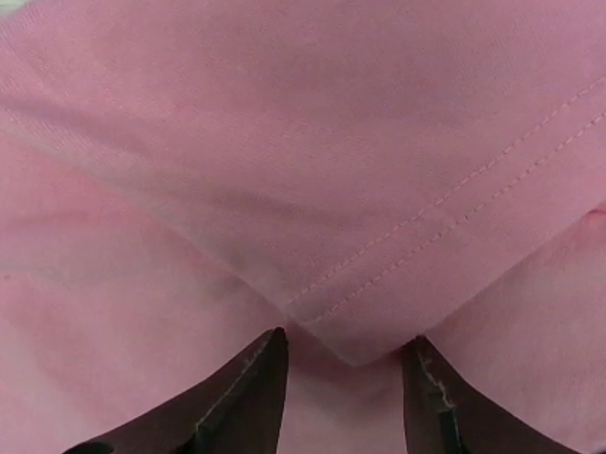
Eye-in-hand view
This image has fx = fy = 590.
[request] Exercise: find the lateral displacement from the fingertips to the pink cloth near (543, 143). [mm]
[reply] Right 44 millimeters.
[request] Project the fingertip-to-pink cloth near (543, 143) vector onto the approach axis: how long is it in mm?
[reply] 21 millimeters.
